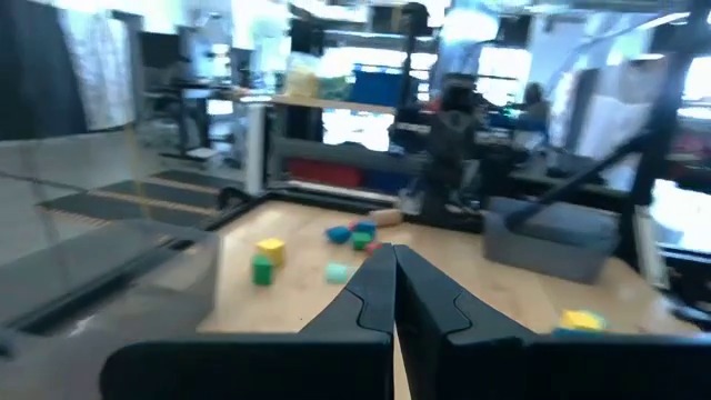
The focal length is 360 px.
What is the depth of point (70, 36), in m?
3.29
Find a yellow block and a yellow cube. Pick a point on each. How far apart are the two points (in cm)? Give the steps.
Yellow block: pixel (576, 320), depth ≈ 42.9 cm
Yellow cube: pixel (270, 248), depth ≈ 50.7 cm
Gap across the image ≈ 39.3 cm
Depth gap = 50.7 − 42.9 = 7.8 cm
Total distance = √(gap across the image² + depth gap²) = √(39.3² + 7.8²) = 40.1 cm
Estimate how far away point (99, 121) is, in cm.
353.2
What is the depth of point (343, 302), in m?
0.07
